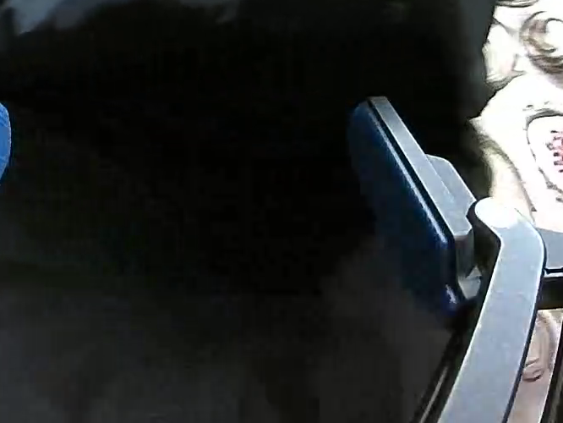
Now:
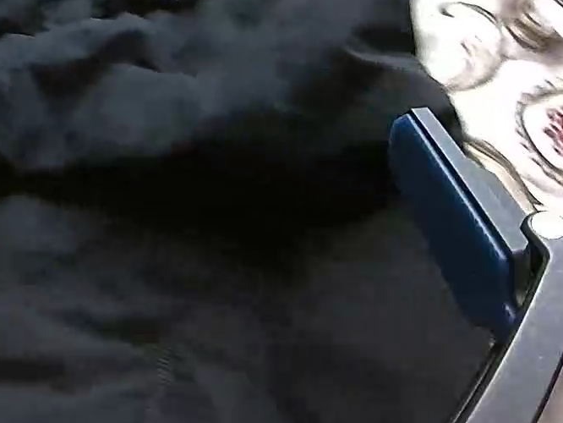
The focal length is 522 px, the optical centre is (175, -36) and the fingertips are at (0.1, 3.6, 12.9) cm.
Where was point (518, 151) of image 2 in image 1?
[525, 160]
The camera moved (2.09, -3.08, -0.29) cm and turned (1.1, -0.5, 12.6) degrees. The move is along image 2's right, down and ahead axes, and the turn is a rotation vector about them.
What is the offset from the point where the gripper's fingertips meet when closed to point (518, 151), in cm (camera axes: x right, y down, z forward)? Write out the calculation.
Same point in image 1: (525, 160)
Lens distortion: too large to triangulate
Depth ≈ 20.1 cm
Right of the camera ≈ 16.7 cm
Down from the camera ≈ 9.1 cm
Offset = (right, down, depth) − fingertips = (16.7, 9.1, 20.1) − (0.1, 3.6, 12.9) = (16.6, 5.5, 7.2) cm
Between the fingers? no
